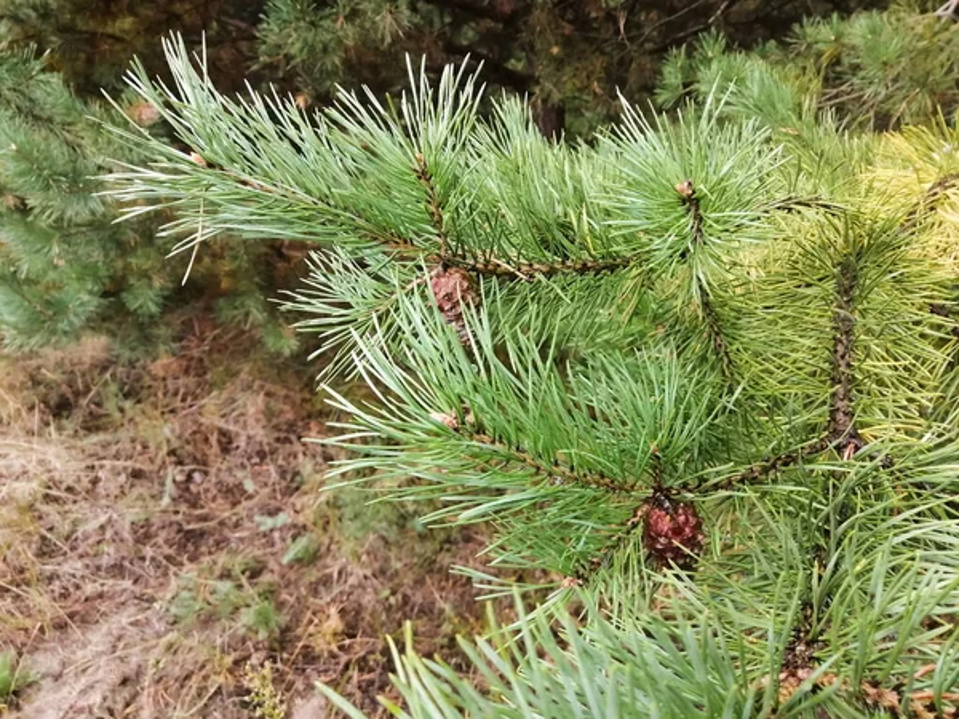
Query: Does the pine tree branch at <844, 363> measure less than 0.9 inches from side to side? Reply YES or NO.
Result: YES
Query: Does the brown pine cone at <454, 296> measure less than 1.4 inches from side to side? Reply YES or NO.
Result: YES
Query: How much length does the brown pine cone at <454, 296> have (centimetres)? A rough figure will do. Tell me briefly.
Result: The estimate for the length of the brown pine cone at <454, 296> is 4 centimetres.
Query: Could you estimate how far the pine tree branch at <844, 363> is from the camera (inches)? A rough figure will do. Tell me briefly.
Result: From the viewpoint of this photo, the pine tree branch at <844, 363> is 19 inches away.
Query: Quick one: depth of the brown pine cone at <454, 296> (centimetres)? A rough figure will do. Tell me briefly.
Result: Measured from the camera, the brown pine cone at <454, 296> is 46 centimetres away.
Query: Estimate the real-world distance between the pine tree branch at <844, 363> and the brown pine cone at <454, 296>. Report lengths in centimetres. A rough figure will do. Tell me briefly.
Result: Straight-line distance, the pine tree branch at <844, 363> to the brown pine cone at <454, 296>: 23 centimetres.
